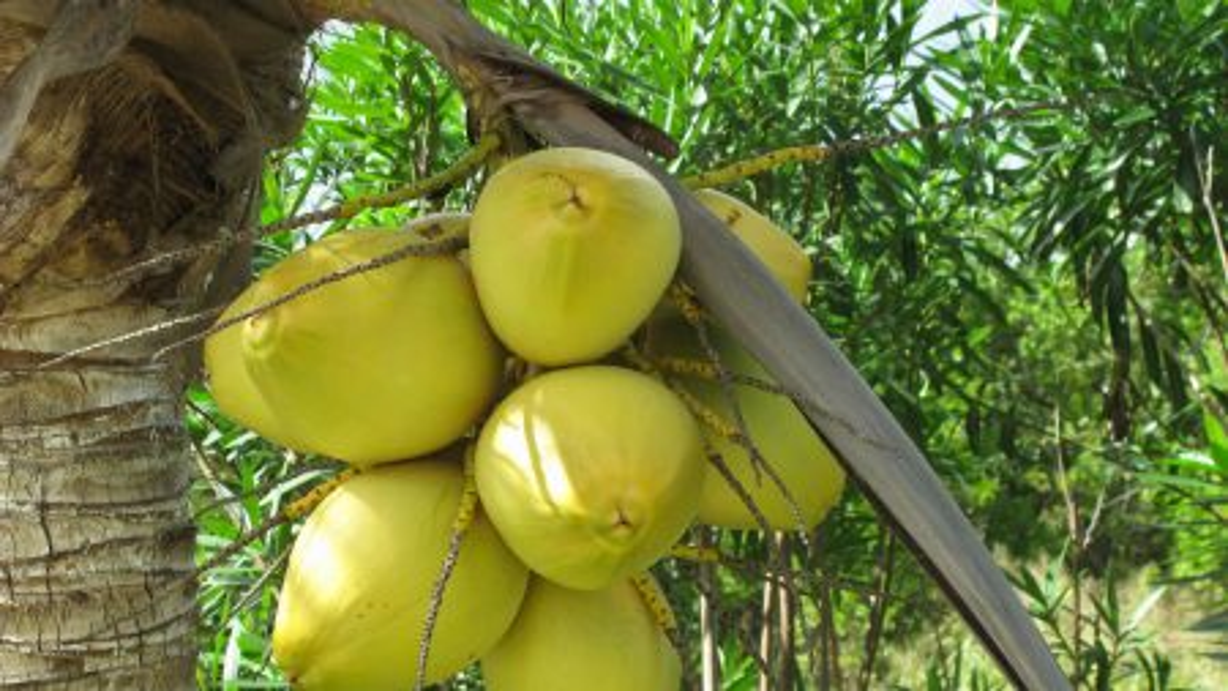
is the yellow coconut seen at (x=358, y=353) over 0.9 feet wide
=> no
